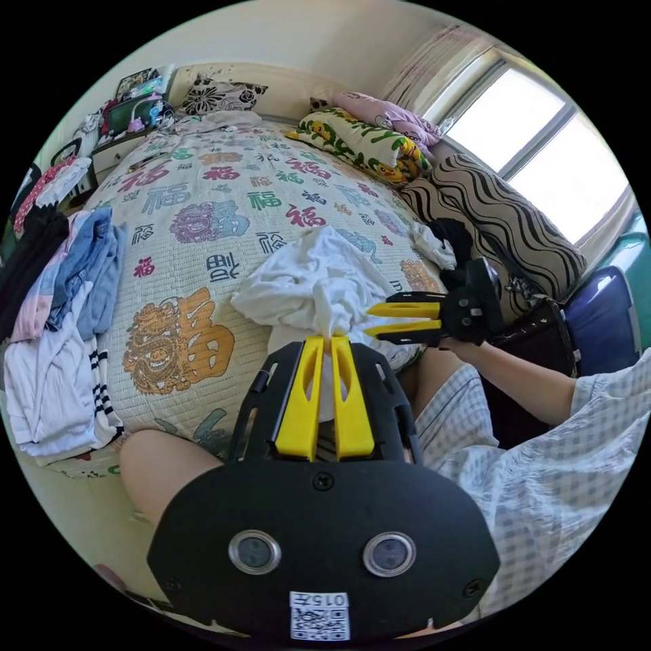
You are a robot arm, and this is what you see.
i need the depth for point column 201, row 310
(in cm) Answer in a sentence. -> Point column 201, row 310 lies at roughly 36.0 cm from the camera.
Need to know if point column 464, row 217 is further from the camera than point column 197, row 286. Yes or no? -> Yes
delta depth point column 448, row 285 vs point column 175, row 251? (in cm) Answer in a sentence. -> Depth-wise, point column 448, row 285 exceeds point column 175, row 251 by 45.0 cm.
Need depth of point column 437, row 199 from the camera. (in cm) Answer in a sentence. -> The distance between the camera and point column 437, row 199 comes out to 104.7 cm.
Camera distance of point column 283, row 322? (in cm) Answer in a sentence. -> Along the camera's viewing axis, point column 283, row 322 is 35.6 cm out.
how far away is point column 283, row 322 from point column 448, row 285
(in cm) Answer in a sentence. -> The distance from point column 448, row 285 to point column 283, row 322 is 85.6 cm.
